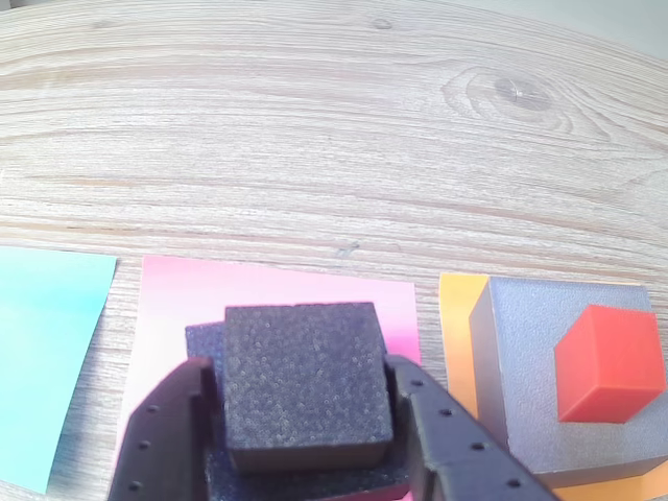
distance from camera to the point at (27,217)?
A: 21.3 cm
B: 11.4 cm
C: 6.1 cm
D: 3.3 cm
A
